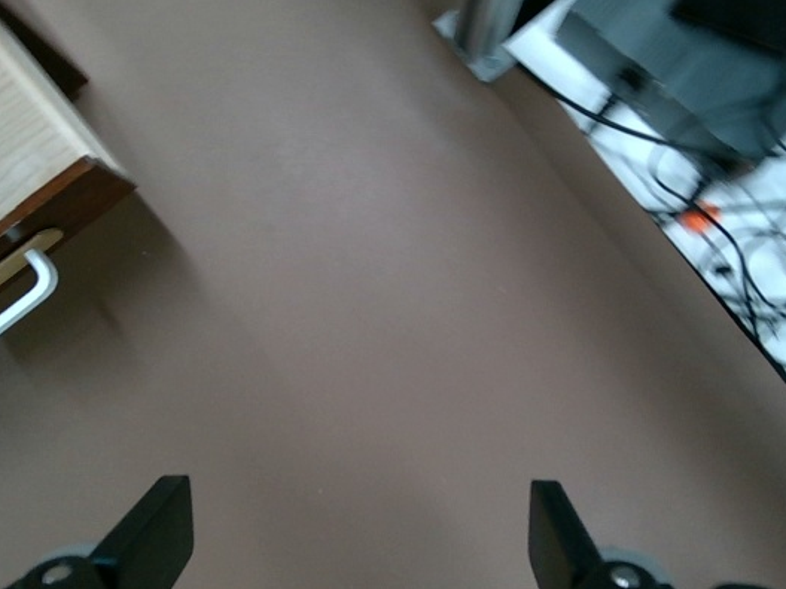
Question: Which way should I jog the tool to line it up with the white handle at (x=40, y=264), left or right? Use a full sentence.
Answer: Relative to my fingers, the white handle at (x=40, y=264) is on my left.

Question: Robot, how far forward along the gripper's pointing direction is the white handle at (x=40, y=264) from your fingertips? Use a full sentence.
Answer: Along the gripper's pointing direction, the white handle at (x=40, y=264) lies ahead of the fingertips by 246 millimeters.

